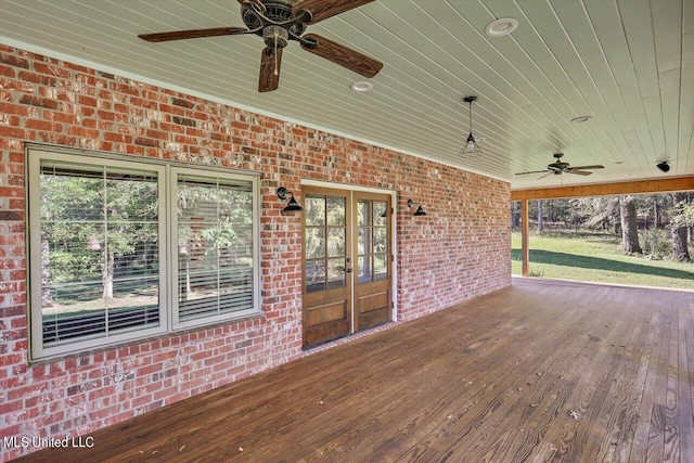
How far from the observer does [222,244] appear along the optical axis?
3268mm

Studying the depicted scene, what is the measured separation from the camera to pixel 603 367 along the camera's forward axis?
11.6 ft

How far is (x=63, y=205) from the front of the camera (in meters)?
2.44

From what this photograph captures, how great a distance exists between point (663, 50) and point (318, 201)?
10.7 ft

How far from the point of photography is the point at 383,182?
496cm

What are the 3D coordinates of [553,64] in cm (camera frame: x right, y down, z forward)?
(151, -122, 246)

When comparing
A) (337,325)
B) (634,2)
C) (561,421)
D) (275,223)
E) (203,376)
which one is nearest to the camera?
(634,2)

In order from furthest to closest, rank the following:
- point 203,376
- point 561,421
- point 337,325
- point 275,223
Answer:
point 337,325 > point 275,223 > point 203,376 > point 561,421

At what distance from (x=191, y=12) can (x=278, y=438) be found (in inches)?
108

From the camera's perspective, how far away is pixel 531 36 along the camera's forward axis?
6.91 ft

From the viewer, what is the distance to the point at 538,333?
185 inches

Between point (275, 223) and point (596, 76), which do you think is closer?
point (596, 76)

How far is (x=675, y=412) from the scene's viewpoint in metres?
2.66

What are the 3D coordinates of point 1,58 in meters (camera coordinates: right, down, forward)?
(-2.18, -1.09, 2.13)

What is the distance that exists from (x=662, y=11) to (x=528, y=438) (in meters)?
2.72

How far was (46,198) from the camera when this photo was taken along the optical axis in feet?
7.75

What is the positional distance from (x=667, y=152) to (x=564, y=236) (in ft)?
44.2

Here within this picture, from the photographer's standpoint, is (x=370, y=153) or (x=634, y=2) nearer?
(x=634, y=2)

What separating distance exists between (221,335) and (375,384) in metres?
1.51

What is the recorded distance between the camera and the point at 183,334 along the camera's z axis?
2.92 m

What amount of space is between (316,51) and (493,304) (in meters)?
6.15

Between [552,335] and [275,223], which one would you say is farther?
[552,335]

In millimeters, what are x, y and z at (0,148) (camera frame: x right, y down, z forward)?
(-2192, -528, 2137)
